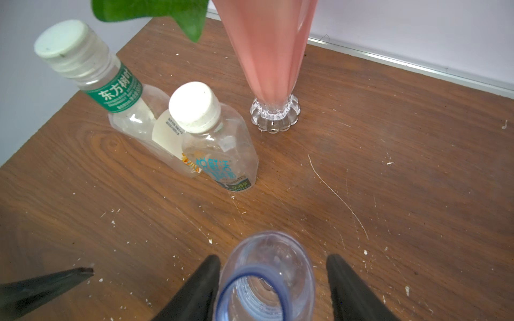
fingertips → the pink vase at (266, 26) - 17.4 centimetres
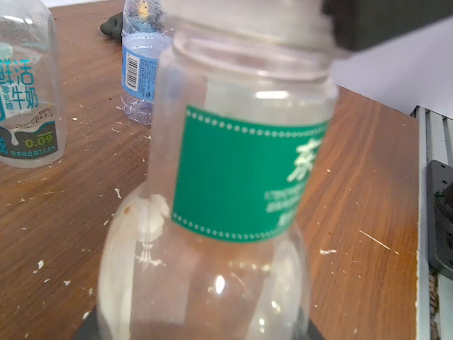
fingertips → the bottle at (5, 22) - 21.1 centimetres
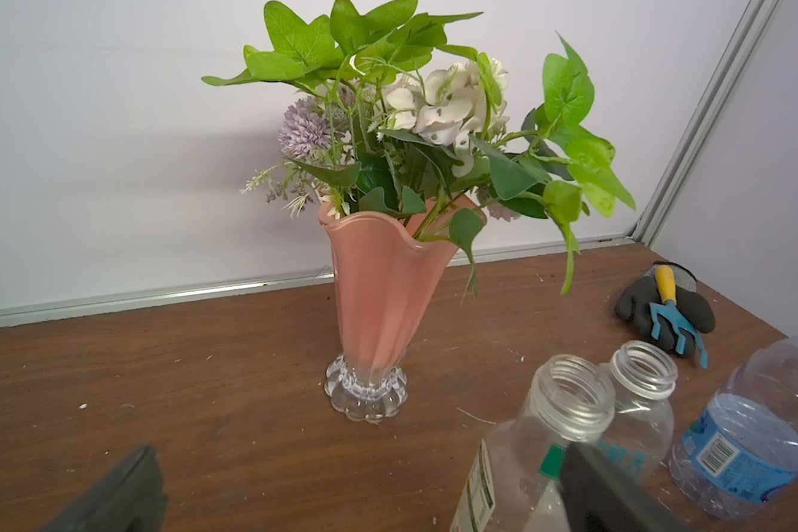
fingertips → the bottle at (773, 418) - 40.5 centimetres
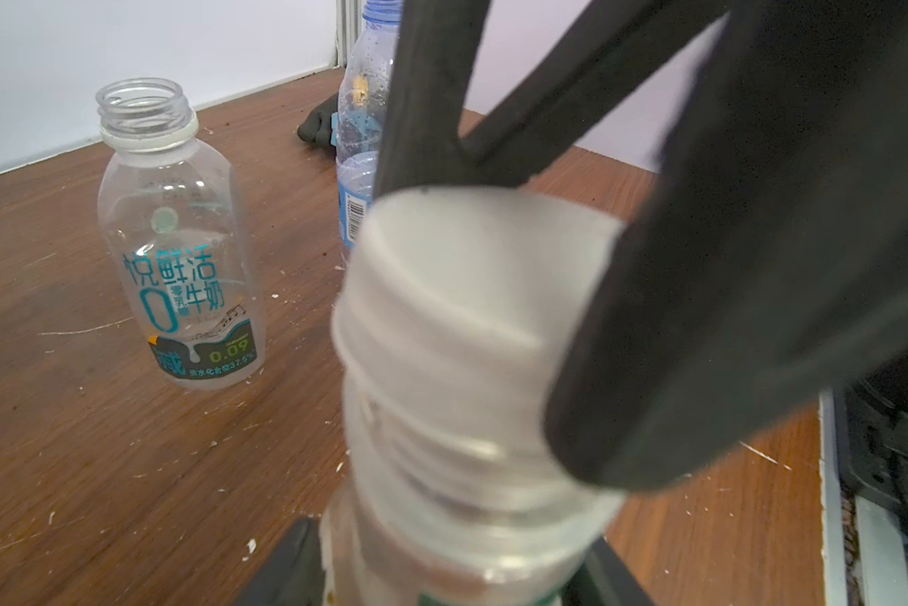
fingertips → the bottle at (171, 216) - 19.0 centimetres
